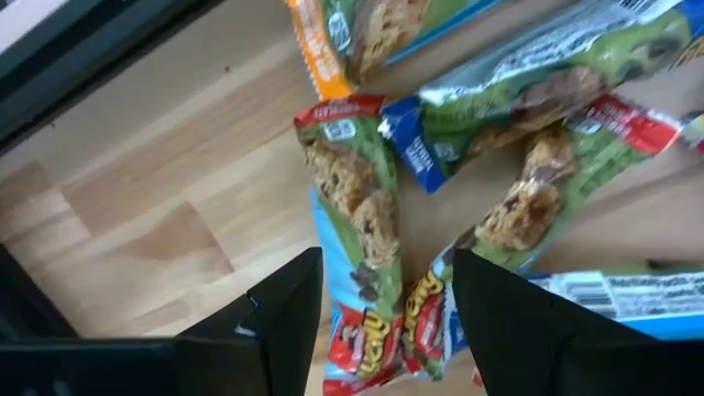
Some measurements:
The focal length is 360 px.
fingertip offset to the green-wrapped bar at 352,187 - left 1.1 centimetres / up 1.8 centimetres / forward 2.1 centimetres
